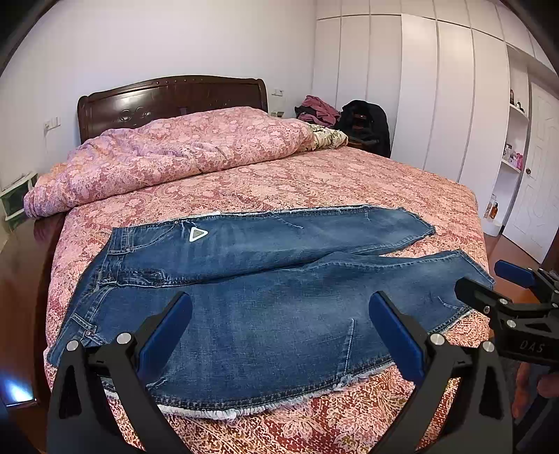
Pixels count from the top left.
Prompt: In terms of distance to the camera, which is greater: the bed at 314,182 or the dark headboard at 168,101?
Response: the dark headboard

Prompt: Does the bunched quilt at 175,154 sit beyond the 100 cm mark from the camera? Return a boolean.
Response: false

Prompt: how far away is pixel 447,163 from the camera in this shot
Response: 163.6 cm

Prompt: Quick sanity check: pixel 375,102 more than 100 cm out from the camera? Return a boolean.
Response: true

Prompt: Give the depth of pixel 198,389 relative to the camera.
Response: 17.2 cm

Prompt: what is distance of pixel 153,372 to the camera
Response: 6.0 cm

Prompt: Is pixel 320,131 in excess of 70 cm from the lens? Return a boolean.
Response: true

